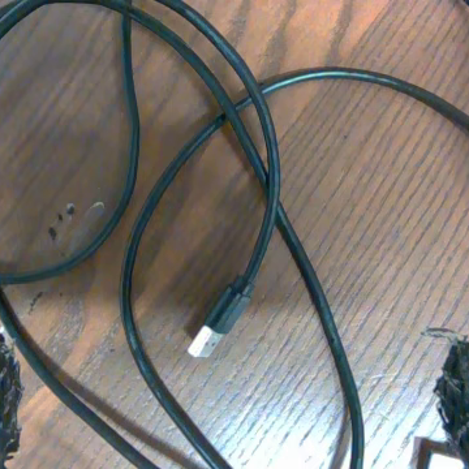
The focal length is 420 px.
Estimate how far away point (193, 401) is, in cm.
16.8
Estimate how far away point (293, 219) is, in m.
0.175
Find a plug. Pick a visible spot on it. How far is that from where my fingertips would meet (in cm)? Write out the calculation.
Where the fingertips would meet: at (220, 388), depth ≈ 9.5 cm
Plug: at (227, 312), depth ≈ 16.0 cm
Ahead = object depth - fingertip depth = 16.0 - 9.5 = 6.5 cm
Right of the fingertips ≈ 0.2 cm
Down from the fingertips ≈ -0.5 cm
Straight-line distance = sqrt(ahead^2 + right^2 + down^2) = sqrt(6.5^2 + 0.2^2 + (-0.5)^2) = 6.5 cm
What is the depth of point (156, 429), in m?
0.167
